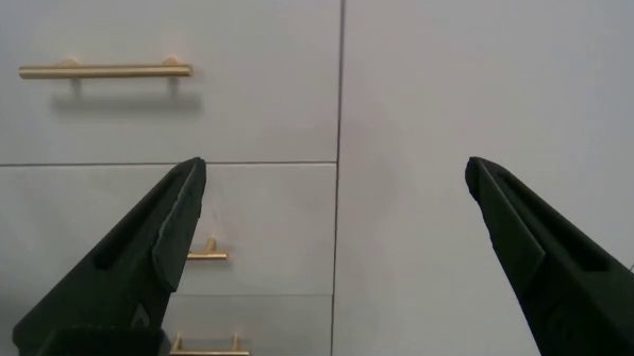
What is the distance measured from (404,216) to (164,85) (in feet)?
1.013

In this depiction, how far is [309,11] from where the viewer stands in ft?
1.010

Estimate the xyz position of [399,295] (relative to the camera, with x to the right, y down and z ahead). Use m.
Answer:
(0.122, 0.175, 0.519)

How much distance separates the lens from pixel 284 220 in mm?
426

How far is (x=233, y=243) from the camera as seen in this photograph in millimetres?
444

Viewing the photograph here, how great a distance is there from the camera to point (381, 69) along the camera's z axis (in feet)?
1.109

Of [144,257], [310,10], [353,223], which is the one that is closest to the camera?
[144,257]

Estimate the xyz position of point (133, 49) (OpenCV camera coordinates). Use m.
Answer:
(-0.171, -0.120, 0.320)

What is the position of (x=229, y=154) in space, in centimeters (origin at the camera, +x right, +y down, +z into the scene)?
(-9.6, -2.6, 37.8)

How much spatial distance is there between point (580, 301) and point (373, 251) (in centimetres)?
39.8

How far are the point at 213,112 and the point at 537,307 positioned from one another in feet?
1.074

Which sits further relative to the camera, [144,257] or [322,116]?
[322,116]

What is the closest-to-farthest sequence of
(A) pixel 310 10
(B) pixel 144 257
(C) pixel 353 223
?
(B) pixel 144 257 → (A) pixel 310 10 → (C) pixel 353 223

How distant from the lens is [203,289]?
0.492m

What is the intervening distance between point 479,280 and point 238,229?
352mm

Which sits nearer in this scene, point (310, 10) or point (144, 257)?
point (144, 257)

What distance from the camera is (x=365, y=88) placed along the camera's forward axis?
13.70 inches

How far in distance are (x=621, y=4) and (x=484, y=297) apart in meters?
0.404

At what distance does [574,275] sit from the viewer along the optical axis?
0.075 metres

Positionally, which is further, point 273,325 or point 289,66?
point 273,325

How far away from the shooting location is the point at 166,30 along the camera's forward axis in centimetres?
31.2

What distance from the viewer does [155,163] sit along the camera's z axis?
0.383 metres

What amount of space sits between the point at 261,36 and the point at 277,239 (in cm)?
24.3
